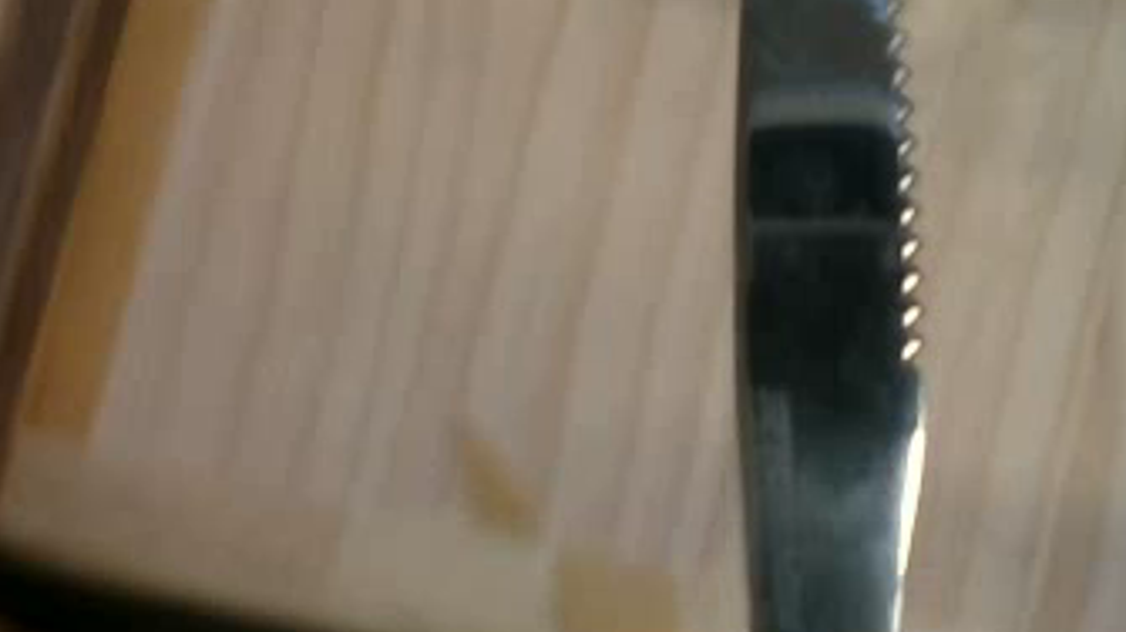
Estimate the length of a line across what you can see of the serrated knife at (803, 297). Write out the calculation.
Real size ≈ 1.4 cm
Edges: (737, 297), (915, 297)
Apparent size = 915 − 737 = 178 px
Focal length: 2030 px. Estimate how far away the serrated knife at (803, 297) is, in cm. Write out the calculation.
Distance = focal length × real size ÷ apparent size = 2030 × 1.4 ÷ 178 = 16.0 cm
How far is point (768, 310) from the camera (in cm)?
16.2
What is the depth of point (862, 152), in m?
0.158
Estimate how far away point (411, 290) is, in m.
0.402
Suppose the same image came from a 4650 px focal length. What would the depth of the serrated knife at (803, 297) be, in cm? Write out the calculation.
Distance = focal length × real size ÷ apparent size = 4650 × 1.4 ÷ 178 = 36.6 cm
